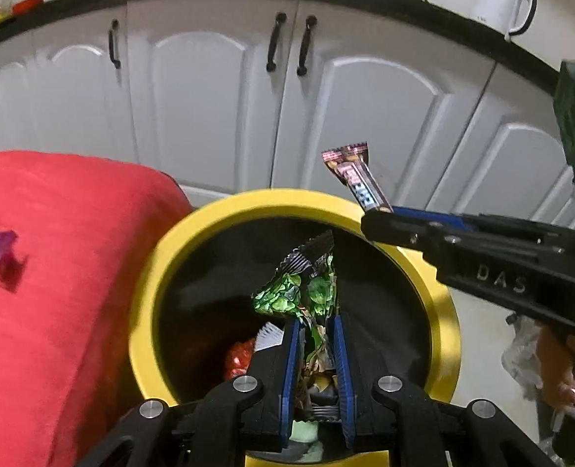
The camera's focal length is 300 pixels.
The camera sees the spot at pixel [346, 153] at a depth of 8 in.
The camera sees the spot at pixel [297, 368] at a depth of 4 in.
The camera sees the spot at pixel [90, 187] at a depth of 8 in.
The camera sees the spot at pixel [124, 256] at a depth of 8 in.
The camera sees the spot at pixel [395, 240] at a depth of 6 in.
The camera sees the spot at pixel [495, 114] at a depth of 19 in.
